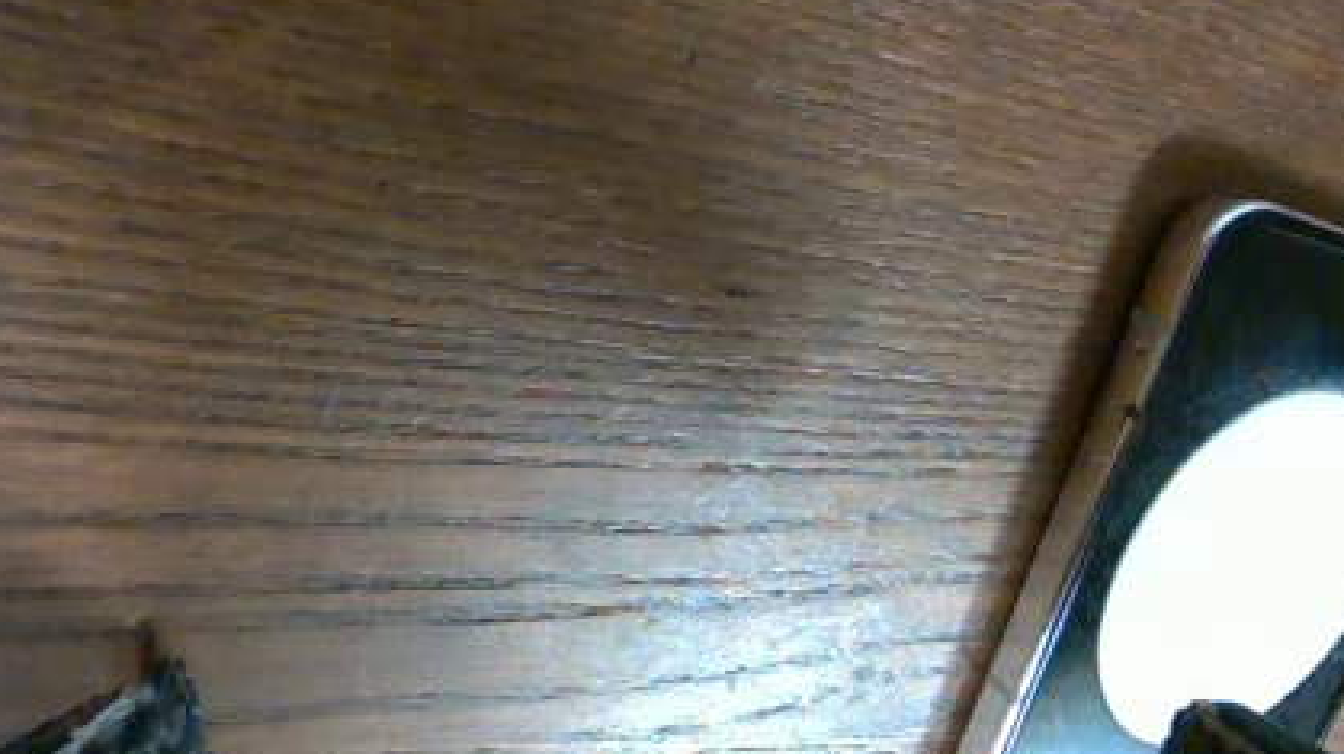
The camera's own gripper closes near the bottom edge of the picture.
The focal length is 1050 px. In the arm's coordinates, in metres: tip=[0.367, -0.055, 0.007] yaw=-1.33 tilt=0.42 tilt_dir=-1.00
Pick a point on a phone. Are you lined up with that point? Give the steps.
Phone: at (1316, 351)
Going straight down, the gripper lands at: (615, 632)
Offset right in the picture ≈ 0.092 m
Offset up in the picture ≈ 0.024 m
Picture right, in the arm's axes = (cos(yaw), sin(yaw)) = (cos(-1.33), sin(-1.33)) = (0.238, -0.971)
Picture up, in the arm's axes = (-sin(yaw), cos(yaw)) = (0.971, 0.238)
Move = offset right × picture right + offset up × picture up = 0.092 × (0.238, -0.971) + 0.024 × (0.971, 0.238) = (0.045, -0.084) m
New position = tip + move = (0.367, -0.055) + (0.045, -0.084) = (0.412, -0.139) m
Distance to move = √(0.045² + (-0.084)²) = 0.095 m
Lined up (within 0.02 m)? 0.095 ≥ 0.02, so no
